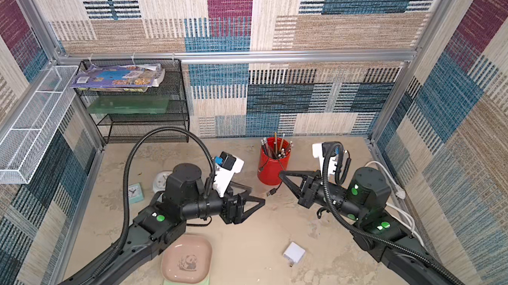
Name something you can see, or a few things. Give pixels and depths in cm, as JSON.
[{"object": "green folder on shelf", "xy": [101, 104], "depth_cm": 101.5}, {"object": "colourful magazine on shelf", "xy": [120, 76], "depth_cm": 84.3}]
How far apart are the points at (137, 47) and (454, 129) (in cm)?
100.0
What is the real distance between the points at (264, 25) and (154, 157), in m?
0.636
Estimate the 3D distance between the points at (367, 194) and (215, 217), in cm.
31.6
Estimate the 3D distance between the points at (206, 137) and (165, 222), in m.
0.752
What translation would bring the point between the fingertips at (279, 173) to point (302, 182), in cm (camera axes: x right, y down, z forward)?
4.6, 2.0, -3.9
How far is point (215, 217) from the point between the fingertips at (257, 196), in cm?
11.6
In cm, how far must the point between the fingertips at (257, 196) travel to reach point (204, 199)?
14.6
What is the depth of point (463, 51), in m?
0.796
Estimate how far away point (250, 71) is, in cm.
103.2
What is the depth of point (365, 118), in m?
1.204
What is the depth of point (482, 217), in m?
0.752
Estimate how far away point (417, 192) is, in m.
1.012
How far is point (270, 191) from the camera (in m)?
0.712
